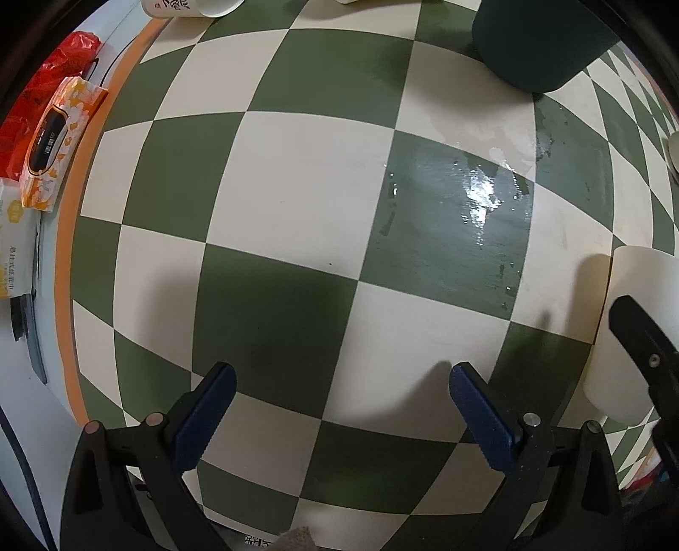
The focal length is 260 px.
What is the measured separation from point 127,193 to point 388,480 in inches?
10.55

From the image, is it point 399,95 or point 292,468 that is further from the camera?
point 292,468

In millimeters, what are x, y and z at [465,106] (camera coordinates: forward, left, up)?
(107, -70, 102)

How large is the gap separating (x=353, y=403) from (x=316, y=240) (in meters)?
0.087

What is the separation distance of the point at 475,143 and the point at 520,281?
0.078 m

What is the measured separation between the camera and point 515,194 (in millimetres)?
111

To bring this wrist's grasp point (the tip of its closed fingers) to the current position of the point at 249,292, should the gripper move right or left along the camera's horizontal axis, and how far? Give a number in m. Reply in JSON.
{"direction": "left", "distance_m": 0.047}

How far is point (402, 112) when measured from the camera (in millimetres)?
112

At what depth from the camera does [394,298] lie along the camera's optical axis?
0.122m

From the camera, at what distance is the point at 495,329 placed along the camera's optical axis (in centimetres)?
11.9

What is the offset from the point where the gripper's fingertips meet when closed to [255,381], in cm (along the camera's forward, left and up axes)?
(0.3, 4.8, -1.8)

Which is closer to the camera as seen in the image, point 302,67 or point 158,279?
point 302,67

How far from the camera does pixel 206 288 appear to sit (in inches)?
5.14

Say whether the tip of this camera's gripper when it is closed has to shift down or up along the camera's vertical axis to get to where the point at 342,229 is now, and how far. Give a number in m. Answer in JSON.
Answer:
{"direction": "up", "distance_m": 0.062}

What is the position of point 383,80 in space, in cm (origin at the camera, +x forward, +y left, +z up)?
(11.0, -2.4, 11.6)

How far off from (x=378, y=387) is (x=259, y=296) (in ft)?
0.253

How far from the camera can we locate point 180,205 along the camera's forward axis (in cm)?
12.7

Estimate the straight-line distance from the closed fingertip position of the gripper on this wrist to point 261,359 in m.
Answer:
0.043

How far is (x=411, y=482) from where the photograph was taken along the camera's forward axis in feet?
0.436

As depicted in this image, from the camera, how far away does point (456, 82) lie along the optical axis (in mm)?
105

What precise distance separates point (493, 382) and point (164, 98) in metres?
0.293

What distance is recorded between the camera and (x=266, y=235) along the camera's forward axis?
0.125 m

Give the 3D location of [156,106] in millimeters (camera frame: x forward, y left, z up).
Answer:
(121, 139, 137)

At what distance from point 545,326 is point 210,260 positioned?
0.194 m
